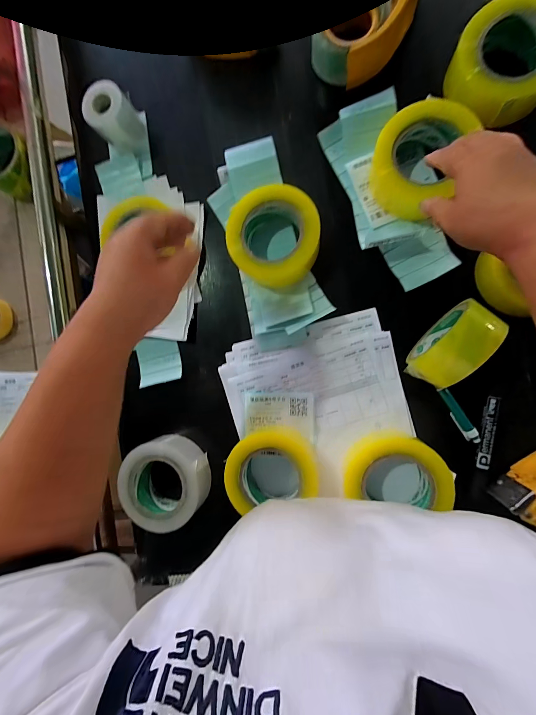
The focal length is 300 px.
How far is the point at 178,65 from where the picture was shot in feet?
1.63

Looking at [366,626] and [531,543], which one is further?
[531,543]

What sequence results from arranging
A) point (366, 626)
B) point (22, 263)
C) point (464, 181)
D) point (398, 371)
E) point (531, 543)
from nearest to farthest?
1. point (366, 626)
2. point (531, 543)
3. point (464, 181)
4. point (398, 371)
5. point (22, 263)

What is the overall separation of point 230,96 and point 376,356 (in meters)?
0.47

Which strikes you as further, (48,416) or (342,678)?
(48,416)

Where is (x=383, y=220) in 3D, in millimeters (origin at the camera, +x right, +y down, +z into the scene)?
(166, -197, 435)

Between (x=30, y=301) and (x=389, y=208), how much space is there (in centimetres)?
59.2

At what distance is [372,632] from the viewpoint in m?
0.18

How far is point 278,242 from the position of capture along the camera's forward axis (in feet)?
1.52

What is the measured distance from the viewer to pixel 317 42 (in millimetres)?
417

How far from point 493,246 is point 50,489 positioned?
1.357ft

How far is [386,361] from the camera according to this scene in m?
0.43

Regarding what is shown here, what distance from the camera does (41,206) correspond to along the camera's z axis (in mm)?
465

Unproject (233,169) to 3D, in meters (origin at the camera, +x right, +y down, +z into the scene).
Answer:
(-0.053, -0.284, 0.458)

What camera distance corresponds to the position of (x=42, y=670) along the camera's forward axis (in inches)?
5.97

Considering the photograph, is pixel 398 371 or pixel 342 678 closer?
pixel 342 678

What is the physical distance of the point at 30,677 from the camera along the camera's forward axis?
148 mm

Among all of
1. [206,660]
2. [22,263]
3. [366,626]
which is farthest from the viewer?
[22,263]

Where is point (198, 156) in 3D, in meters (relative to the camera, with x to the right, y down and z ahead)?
(-0.111, -0.323, 0.485)

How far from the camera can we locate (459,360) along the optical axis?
0.33 meters

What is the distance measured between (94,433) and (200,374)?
241mm

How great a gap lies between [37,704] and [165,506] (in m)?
0.34

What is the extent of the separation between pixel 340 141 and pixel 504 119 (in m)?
0.21
